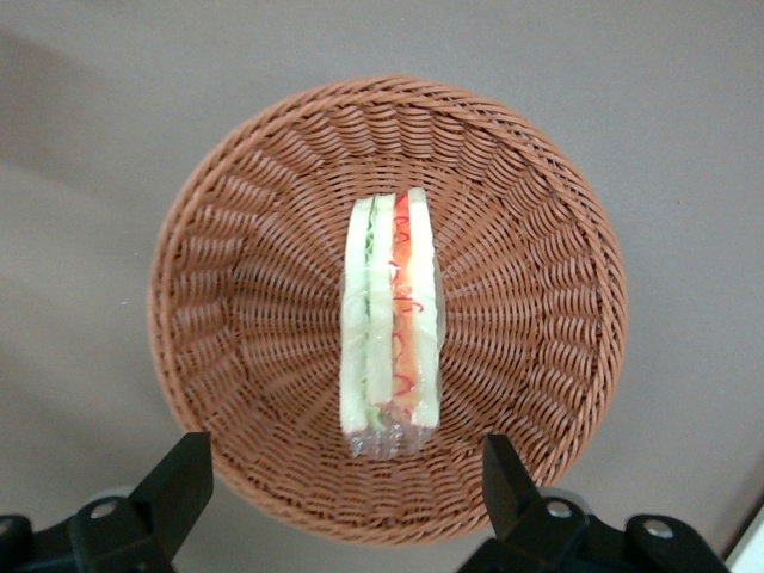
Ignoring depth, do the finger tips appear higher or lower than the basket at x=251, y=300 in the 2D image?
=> lower
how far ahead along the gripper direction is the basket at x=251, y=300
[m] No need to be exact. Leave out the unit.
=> 0.17
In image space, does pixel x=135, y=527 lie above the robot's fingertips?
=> no
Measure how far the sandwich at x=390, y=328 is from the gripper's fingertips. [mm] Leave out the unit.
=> 77
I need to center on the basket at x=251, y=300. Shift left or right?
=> left
